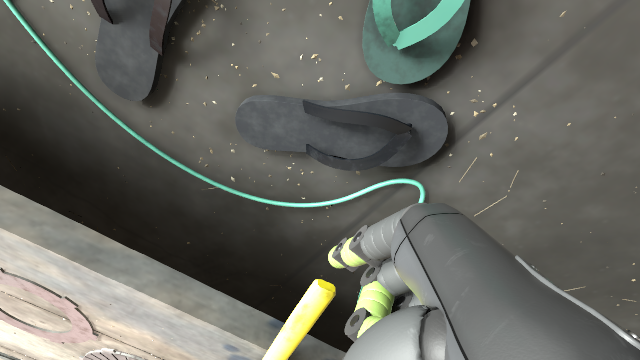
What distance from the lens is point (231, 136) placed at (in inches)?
17.16

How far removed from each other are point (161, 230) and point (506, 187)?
0.517m

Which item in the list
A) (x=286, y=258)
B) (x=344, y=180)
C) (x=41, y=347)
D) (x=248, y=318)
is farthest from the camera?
(x=286, y=258)

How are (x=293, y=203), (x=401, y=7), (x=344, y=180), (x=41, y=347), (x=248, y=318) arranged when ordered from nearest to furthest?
(x=248, y=318)
(x=401, y=7)
(x=41, y=347)
(x=344, y=180)
(x=293, y=203)

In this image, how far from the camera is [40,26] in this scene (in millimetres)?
386

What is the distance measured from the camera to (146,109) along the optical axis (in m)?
0.432

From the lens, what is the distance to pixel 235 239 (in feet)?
1.846

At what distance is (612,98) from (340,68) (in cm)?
26.1

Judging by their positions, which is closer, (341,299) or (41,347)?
(41,347)

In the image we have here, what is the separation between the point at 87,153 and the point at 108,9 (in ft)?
0.770

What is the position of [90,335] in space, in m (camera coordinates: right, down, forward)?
(-0.185, 0.125, 0.282)

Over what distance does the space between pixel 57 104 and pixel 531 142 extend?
1.877ft

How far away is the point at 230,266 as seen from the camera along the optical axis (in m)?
0.612

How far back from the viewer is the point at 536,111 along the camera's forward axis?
35.2 cm

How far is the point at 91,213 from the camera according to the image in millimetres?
584

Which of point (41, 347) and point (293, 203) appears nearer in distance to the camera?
point (41, 347)

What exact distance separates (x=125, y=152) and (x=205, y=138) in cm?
13.0

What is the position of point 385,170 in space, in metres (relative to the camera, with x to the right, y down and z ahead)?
(0.080, -0.012, 0.429)

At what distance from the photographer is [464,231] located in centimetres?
11.2

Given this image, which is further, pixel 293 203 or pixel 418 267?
pixel 293 203

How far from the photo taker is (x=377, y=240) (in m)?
0.159

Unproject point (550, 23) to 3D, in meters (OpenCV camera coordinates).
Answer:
(0.199, -0.135, 0.302)

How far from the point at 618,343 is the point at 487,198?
0.392 m
